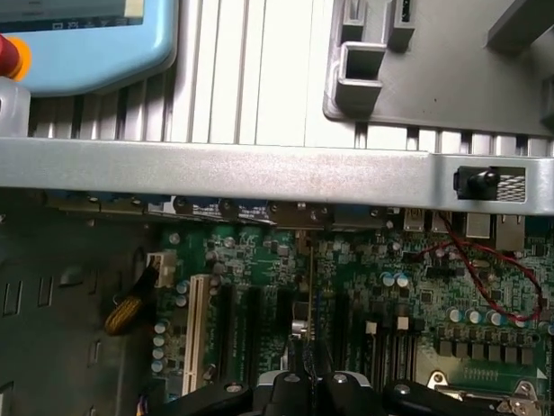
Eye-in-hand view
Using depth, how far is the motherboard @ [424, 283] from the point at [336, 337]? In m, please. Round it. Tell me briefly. About 0.07 metres, straight-line.
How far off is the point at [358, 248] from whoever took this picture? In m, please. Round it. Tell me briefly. 0.25 metres, roughly.
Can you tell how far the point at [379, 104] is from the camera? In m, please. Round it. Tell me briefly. About 0.27 metres.
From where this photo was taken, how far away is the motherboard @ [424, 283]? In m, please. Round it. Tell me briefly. It's about 0.24 metres away.
